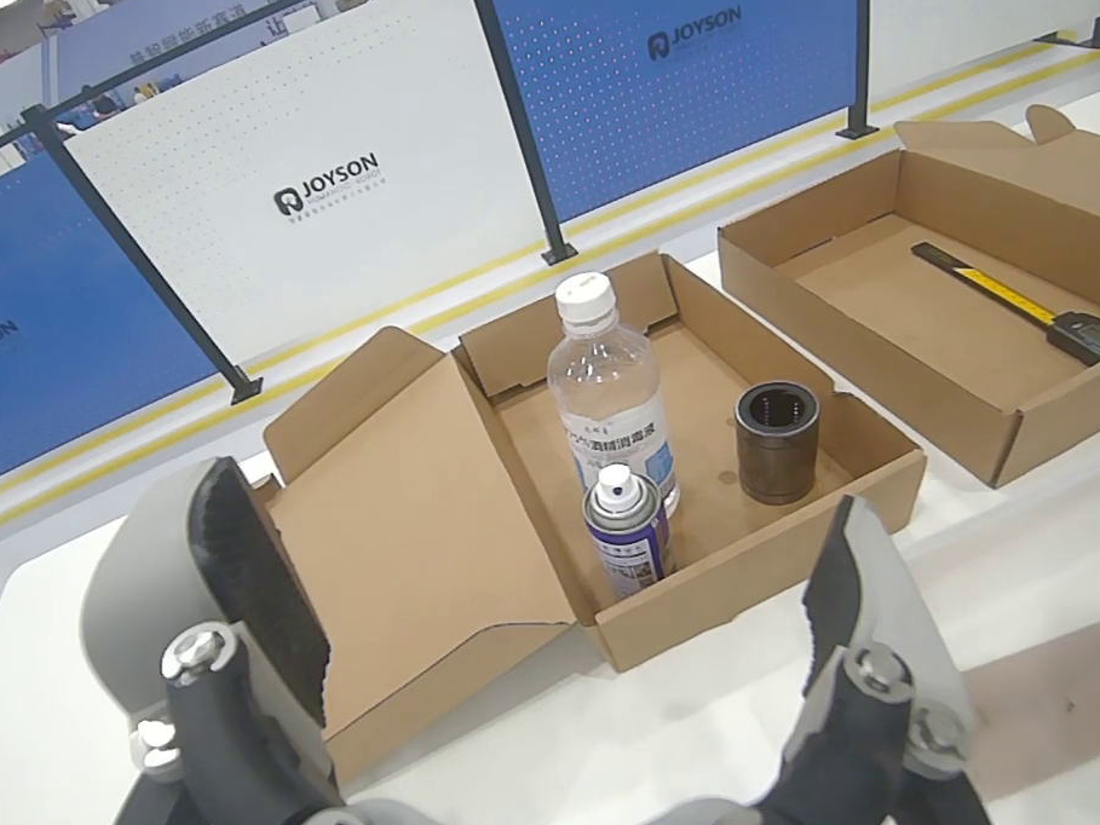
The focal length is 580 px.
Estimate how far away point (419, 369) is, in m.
0.525
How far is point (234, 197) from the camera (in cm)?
206.8
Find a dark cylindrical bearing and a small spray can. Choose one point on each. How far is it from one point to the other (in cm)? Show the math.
Dark cylindrical bearing: at (777, 416), depth ~ 37.7 cm
Small spray can: at (627, 519), depth ~ 30.3 cm
Difference across the image ~ 12.5 cm
Depth difference = 37.7 - 30.3 = 7.4 cm
Straight-line distance = sqrt(difference across the image**2 + depth difference**2) = sqrt(12.5**2 + 7.4**2) = 14.5 cm
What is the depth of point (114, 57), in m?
2.337
